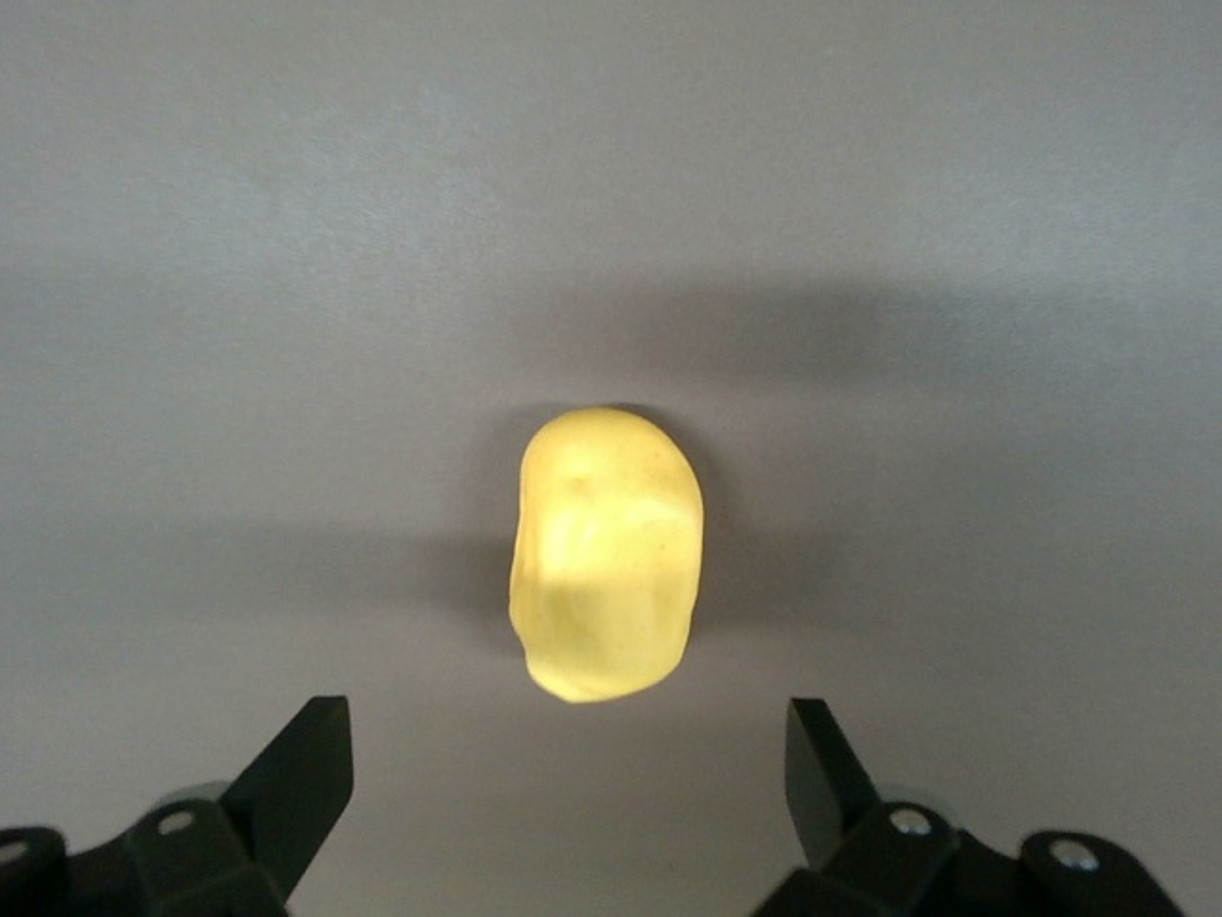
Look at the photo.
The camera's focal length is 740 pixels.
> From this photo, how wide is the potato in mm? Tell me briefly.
56 millimetres, roughly.
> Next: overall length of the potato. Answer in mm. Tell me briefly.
88 millimetres.
